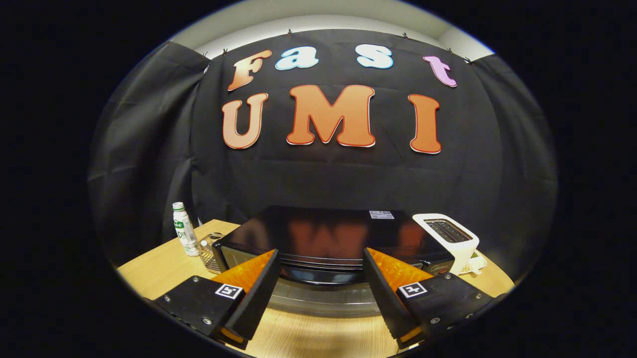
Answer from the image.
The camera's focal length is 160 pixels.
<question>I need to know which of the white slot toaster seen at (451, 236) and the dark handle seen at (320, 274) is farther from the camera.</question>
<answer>The white slot toaster</answer>
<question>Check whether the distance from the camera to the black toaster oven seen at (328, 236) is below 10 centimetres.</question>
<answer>No</answer>
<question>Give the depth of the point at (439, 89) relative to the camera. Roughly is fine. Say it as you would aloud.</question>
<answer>Forty-eight centimetres</answer>
